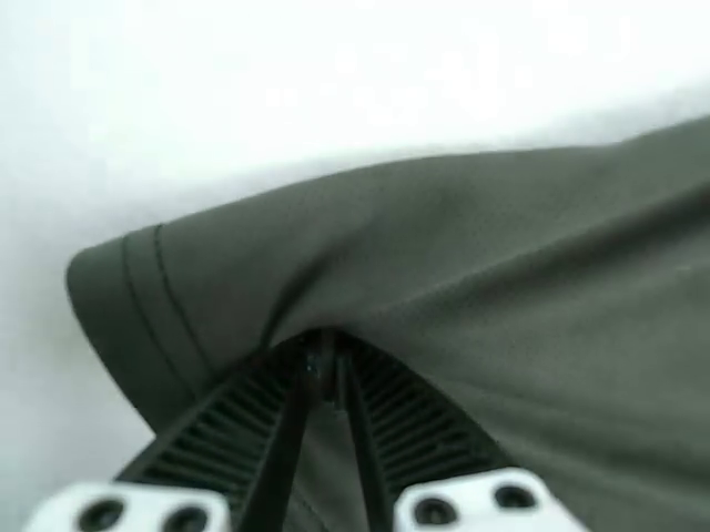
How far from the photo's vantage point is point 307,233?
113 millimetres

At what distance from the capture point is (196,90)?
0.10 meters

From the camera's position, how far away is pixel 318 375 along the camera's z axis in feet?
0.39

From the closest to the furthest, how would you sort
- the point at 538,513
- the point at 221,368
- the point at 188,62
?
the point at 538,513, the point at 188,62, the point at 221,368

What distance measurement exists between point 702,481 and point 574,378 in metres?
0.06

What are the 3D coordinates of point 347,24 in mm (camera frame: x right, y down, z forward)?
(-1, -47, 98)

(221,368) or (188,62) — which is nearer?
(188,62)

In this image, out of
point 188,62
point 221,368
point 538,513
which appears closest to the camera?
point 538,513

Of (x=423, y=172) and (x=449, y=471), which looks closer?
(x=449, y=471)

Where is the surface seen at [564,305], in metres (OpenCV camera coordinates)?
(0.052, 0.010, 0.124)

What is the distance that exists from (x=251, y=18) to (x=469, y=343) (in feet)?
0.29

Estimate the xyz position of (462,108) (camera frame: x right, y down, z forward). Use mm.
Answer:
(23, -34, 107)

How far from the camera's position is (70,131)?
102mm

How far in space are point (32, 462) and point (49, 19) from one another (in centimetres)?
11.2

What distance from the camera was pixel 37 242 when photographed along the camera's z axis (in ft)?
0.36

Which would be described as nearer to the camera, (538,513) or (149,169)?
(538,513)

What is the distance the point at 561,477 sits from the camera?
0.468 ft

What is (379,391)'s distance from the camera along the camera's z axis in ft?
0.33

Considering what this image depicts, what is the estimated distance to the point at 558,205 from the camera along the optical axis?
0.375 feet

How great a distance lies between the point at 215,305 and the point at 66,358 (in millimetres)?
40

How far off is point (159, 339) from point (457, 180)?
0.259 feet

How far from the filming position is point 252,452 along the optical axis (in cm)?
8.7

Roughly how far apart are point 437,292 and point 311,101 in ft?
0.17
